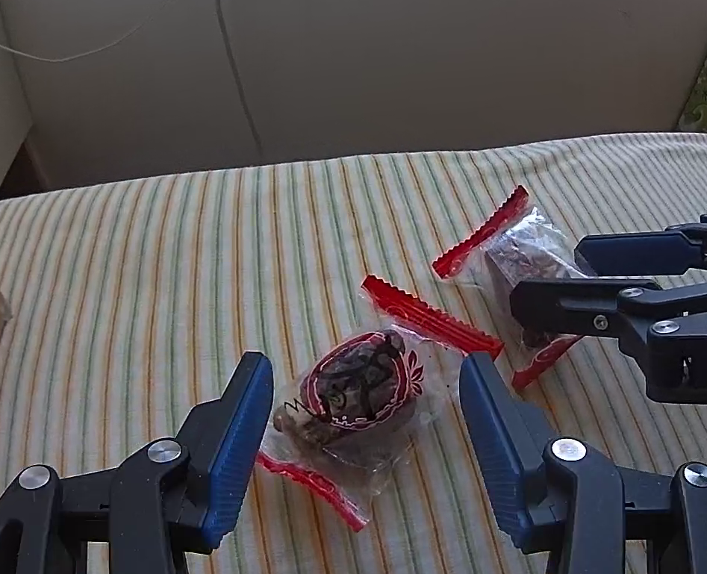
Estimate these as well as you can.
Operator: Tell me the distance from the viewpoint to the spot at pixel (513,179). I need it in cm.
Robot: 24.7 cm
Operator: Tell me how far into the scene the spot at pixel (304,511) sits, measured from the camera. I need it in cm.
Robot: 14.0 cm
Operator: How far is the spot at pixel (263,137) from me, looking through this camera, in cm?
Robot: 59.3 cm
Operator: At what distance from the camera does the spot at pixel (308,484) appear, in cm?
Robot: 12.9 cm
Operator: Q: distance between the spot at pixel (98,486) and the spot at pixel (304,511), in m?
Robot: 0.085 m
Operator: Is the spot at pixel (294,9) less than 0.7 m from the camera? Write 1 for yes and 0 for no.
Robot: 1
